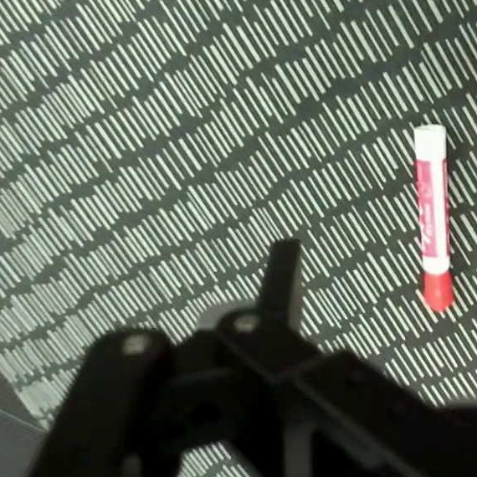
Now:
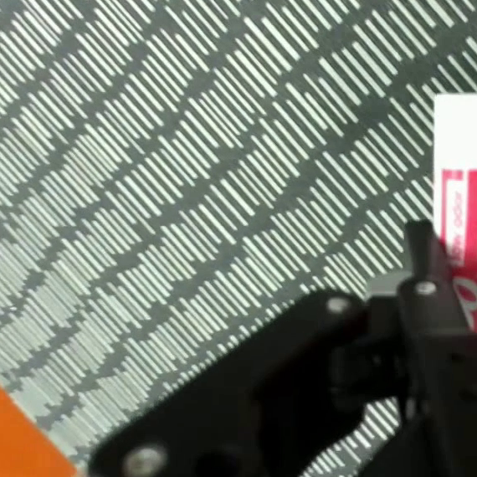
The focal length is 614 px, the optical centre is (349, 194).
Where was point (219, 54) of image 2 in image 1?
[198, 46]
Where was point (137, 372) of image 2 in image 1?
[75, 285]
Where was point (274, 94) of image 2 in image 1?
[236, 84]
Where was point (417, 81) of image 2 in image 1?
[344, 95]
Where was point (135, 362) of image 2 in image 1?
[75, 276]
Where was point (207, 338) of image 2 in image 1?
[144, 262]
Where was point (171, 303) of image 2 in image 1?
[118, 231]
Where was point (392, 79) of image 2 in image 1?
[327, 90]
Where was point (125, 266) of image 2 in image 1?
[82, 196]
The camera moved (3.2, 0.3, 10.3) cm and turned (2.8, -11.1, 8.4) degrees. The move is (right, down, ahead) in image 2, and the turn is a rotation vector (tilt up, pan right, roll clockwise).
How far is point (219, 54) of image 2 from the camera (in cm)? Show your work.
Same point in image 1: (198, 46)
Lens distortion: small
Corrected for the turn = (198, 46) rotated by (-2.8, 11.1, -8.4) degrees = (303, 95)
Parallax in x = 303 − 219 = 84 px
Pixels from centre = 303 − 349 = -46 px
Depth = (focal length × move right − pixels from centre × move ahead) / parallax = (614 × 3.2 − (-46) × 10.3) / 84 = (1964.8 − (-473.8)) / 84 = 2438.6 / 84 = 29.0 cm
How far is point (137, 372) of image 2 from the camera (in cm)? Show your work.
Same point in image 1: (75, 285)
Lens distortion: small
Corrected for the turn = (75, 285) rotated by (-2.8, 11.1, -8.4) degrees = (223, 338)
Parallax in x = 223 − 137 = 86 px
Pixels from centre = 223 − 349 = -126 px
Depth = (focal length × move right − pixels from centre × move ahead) / parallax = (614 × 3.2 − (-126) × 10.3) / 86 = (1964.8 − (-1297.8)) / 86 = 3262.6 / 86 = 37.9 cm
